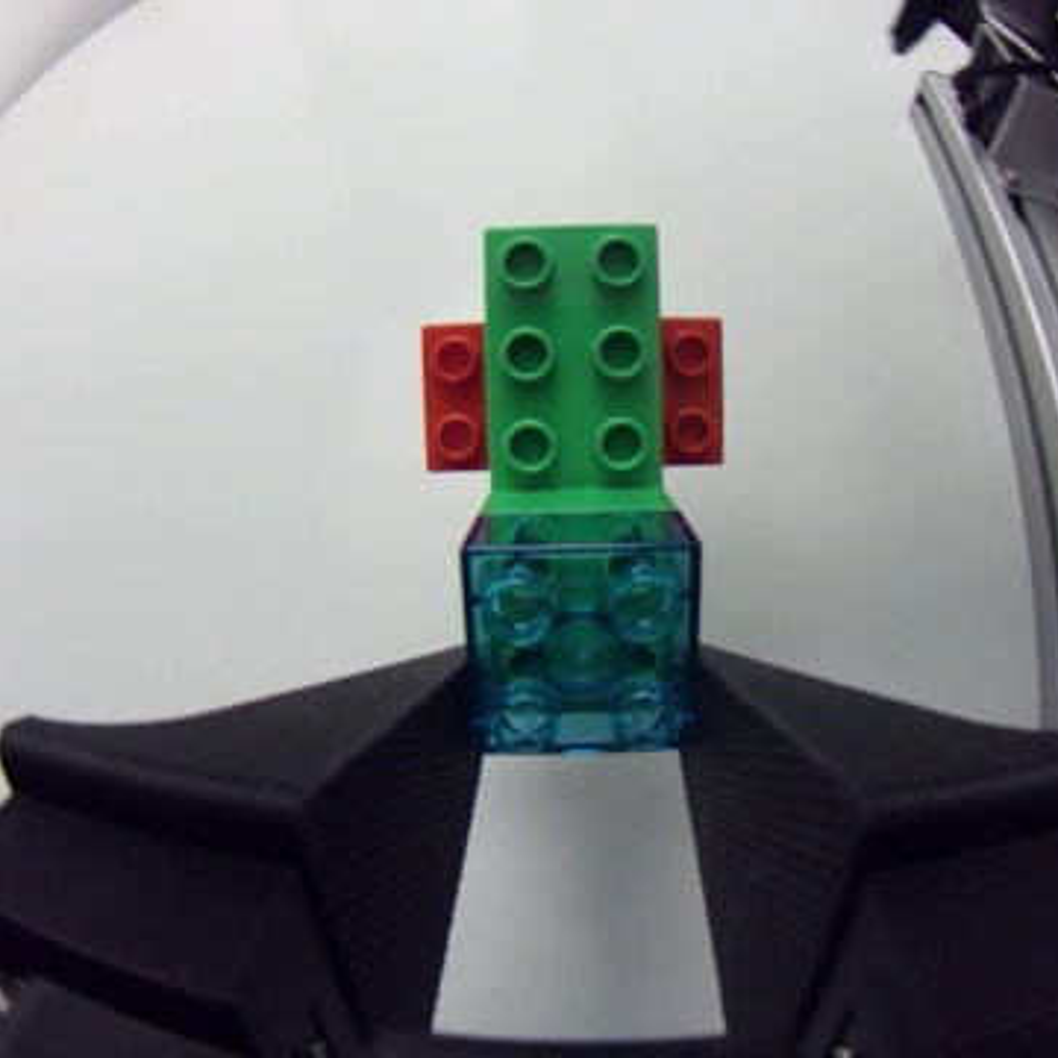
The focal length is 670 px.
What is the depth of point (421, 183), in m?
0.32
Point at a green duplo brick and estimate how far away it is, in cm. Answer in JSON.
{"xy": [571, 277], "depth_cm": 11.4}
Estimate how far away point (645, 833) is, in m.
0.19
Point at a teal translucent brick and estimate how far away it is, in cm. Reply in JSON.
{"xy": [580, 577], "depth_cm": 9.4}
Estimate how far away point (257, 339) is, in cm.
27.5
